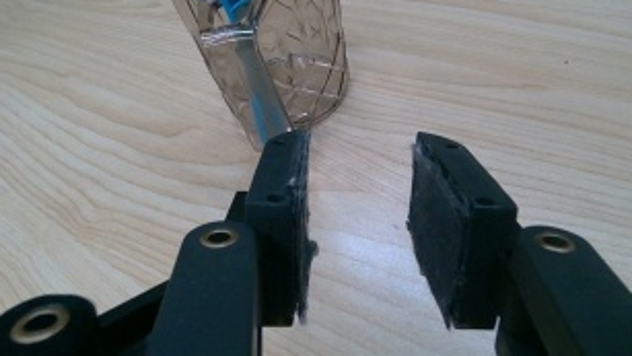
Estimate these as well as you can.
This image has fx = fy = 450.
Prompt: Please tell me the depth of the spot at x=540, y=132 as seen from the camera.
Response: 20.6 centimeters.

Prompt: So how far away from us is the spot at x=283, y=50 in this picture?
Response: 19.2 centimeters.

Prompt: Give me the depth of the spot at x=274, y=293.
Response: 8.0 centimeters.

